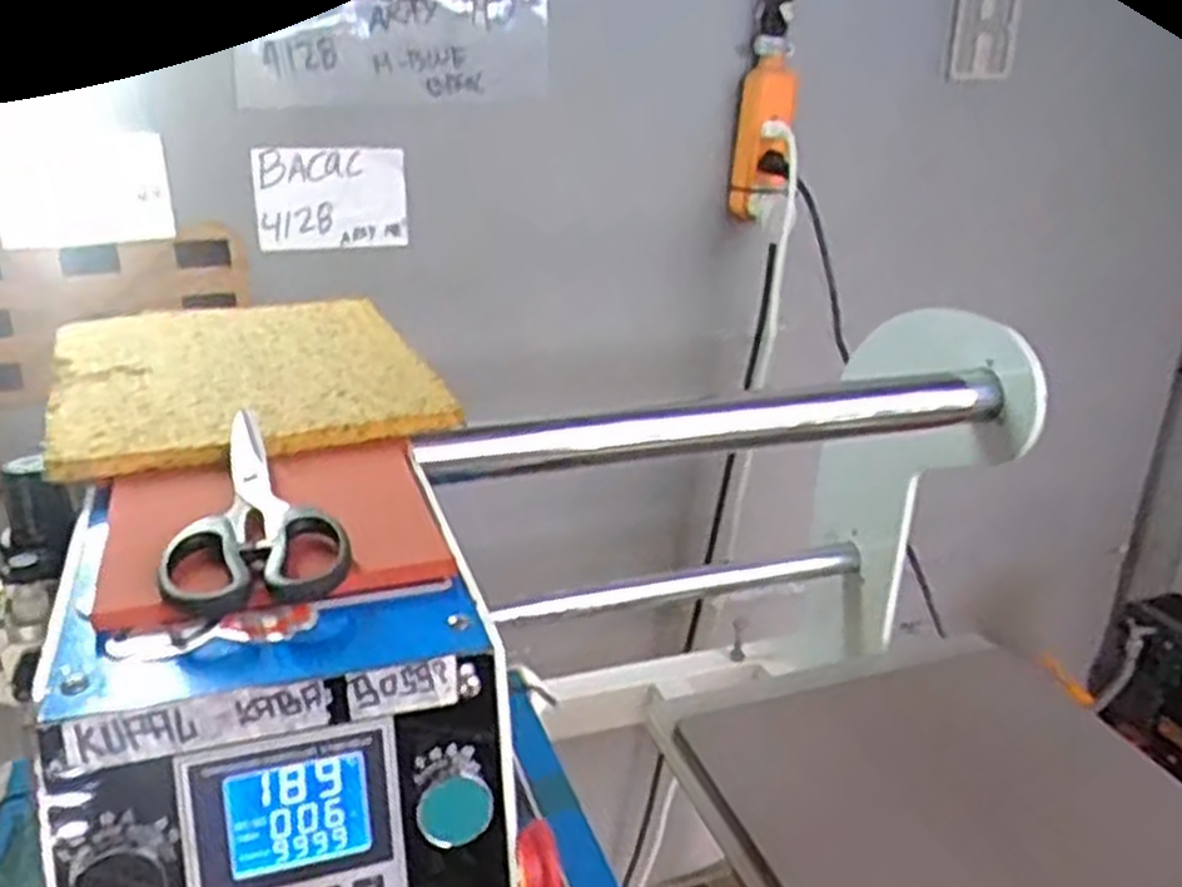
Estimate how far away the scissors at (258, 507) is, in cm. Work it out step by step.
Opposite edges: (255, 418), (162, 597)
Physical size across the line of sight ≈ 8.8 cm
Size in the image = √((255 - 162)² + (597 - 418)²) = 202 px
Focal length ≈ 980 px
Depth = focal length × physical size / size in the image = 980 × 8.8 / 202 = 42.7 cm
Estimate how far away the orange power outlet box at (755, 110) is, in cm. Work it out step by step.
Opposite edges: (775, 54), (751, 221)
Physical size across the line of sight ≈ 18.9 cm
Size in the image = √((775 - 751)² + (221 - 54)²) = 169 px
Depth = focal length × physical size / size in the image = 980 × 18.9 / 169 = 109.6 cm
